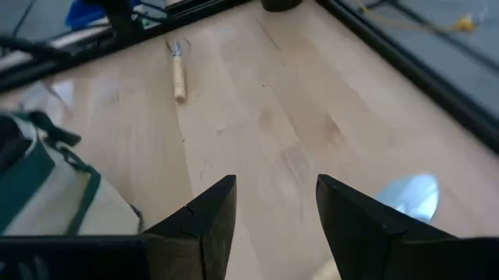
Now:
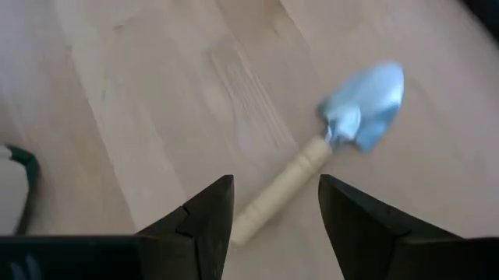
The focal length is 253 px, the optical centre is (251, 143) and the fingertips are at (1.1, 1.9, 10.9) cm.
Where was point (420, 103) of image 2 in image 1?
[455, 207]
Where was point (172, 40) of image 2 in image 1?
[257, 143]
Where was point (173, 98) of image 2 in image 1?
[254, 182]
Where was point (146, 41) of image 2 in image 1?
[238, 142]
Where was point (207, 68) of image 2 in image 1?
[281, 164]
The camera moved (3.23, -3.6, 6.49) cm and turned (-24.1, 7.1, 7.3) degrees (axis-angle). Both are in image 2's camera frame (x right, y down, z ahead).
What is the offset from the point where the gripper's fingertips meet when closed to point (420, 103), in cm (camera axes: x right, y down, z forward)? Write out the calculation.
Same point in image 1: (455, 207)
Lens distortion: small
Without the rotation = (455, 207) rotated by (24.1, -7.1, -7.3) degrees = (408, 76)
Shift in y = 76 - 103 = -27 px
Pixels from centre = 76 - 143 = -67 px
Depth = (focal length * move down - pixels from centre * move ahead) / shift = (253 * (-3.6) - (-67) * 6.49) / (-27) = (-910.8 - (-434.83)) / (-27) = -475.97 / (-27) = 17.6 cm
Right of the camera = (x - centre x) * depth / focal length = (420 - 251) * 17.6 / 253 = 11.8 cm
Down from the camera = (y - centre y) * depth / focal length = (103 - 143) * 17.6 / 253 = -2.8 cm
From the fingertips = (right, down, depth) - fingertips = (11.8, -2.8, 17.6) - (1.1, 1.9, 10.9) = (10.7, -4.7, 6.7) cm
Would closing now pinch that exact spot? no
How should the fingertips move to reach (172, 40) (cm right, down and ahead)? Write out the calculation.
Same point in image 1: (257, 143)
Lens distortion: small
Without the rotation = (257, 143) rotated by (24.1, -7.1, -7.3) degrees = (217, 31)
Shift in x = 217 - 172 = 45 px
Pixels from centre = 217 - 251 = -34 px
Depth = (focal length * move right - pixels from centre * move ahead) / shift = (253 * 3.23 - (-34) * 6.49) / 45 = (817.19 - (-220.66)) / 45 = 1037.85 / 45 = 23.1 cm
Right of the camera = (x - centre x) * depth / focal length = (172 - 251) * 23.1 / 253 = -7.2 cm
Down from the camera = (y - centre y) * depth / focal length = (40 - 143) * 23.1 / 253 = -9.4 cm
From the fingertips = (right, down, depth) - fingertips = (-7.2, -9.4, 23.1) - (1.1, 1.9, 10.9) = (-8.3, -11.3, 12.2) cm
Would closing now pinch that exact spot? no
